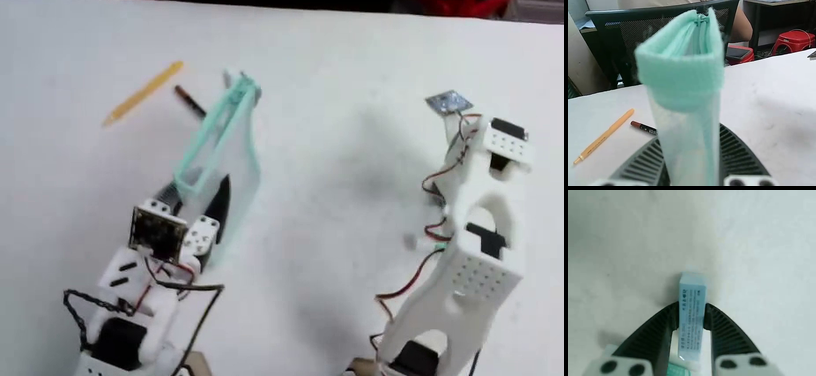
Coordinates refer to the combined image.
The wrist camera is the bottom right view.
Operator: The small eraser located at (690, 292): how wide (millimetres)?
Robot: 18 mm
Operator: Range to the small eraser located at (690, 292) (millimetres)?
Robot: 120 mm
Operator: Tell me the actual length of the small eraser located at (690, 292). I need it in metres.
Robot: 0.075 m
